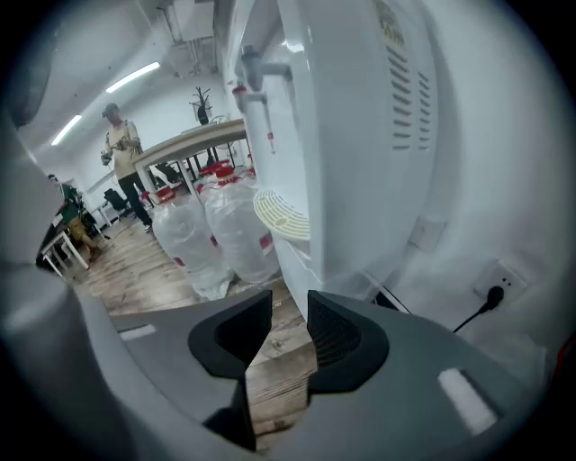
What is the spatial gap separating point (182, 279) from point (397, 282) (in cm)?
106.1

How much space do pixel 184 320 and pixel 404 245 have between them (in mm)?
409

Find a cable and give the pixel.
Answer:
(493, 296)

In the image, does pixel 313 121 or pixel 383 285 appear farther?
pixel 383 285

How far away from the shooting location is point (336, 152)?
84mm

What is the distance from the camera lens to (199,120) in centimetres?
153.7

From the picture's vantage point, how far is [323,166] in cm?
8.8

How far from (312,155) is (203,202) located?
18.40 inches

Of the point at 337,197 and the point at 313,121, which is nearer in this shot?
the point at 313,121

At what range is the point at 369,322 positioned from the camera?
48 millimetres

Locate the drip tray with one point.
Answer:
[281,214]

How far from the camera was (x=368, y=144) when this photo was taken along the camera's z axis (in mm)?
90

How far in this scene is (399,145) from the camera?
105mm

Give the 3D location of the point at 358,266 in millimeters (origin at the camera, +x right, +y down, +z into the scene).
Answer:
(104, 61, 185)

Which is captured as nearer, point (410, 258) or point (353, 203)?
point (353, 203)

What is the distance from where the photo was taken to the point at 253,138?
0.28 metres

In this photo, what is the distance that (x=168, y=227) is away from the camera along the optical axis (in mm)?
411

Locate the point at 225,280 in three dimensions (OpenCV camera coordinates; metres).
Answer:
(-0.315, 0.271, 0.614)

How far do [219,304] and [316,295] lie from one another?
0.205ft
